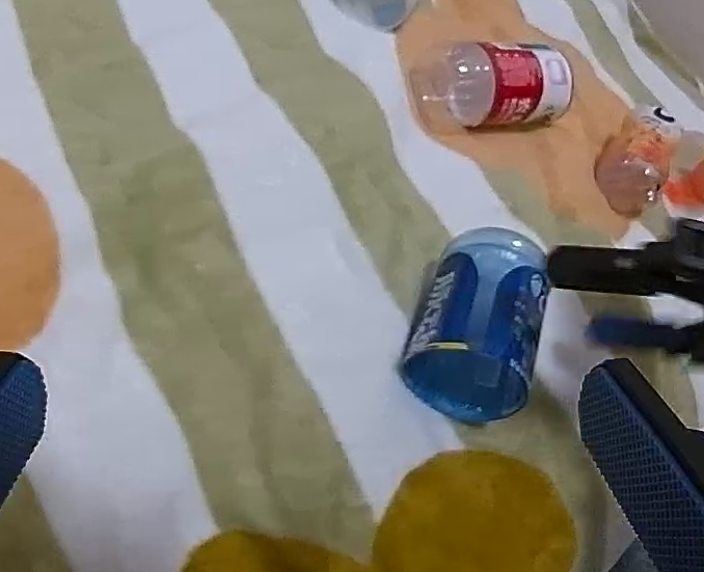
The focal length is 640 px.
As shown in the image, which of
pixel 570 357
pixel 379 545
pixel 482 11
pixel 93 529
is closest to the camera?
pixel 93 529

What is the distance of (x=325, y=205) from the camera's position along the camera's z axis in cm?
36.1

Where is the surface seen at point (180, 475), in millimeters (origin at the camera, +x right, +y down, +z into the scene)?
(-68, 79, 246)

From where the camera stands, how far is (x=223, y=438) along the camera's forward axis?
26.4 centimetres

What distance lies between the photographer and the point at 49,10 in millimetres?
345

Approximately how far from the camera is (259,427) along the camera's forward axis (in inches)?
10.78

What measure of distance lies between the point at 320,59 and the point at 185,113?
0.127m

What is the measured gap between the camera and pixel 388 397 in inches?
12.37

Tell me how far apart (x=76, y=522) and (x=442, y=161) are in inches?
12.74

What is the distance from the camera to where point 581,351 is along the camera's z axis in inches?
15.11

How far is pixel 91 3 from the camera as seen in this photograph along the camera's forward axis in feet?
1.198

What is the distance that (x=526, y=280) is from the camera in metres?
0.311

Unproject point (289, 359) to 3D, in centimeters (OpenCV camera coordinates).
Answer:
(-2.9, 3.5, 29.9)

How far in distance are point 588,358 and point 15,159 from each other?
13.80 inches

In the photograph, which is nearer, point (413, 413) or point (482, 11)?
point (413, 413)

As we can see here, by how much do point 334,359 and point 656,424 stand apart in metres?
0.227

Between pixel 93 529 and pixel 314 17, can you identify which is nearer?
pixel 93 529

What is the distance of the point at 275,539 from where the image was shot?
25.2 centimetres

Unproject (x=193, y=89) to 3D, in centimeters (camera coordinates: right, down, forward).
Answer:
(-9.6, -11.8, 36.4)

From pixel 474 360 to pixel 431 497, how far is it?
0.230ft

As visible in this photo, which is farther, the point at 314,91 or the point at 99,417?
the point at 314,91

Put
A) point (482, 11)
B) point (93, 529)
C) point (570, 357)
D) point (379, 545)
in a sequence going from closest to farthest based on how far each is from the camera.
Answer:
point (93, 529) → point (379, 545) → point (570, 357) → point (482, 11)

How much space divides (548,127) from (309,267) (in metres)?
0.285
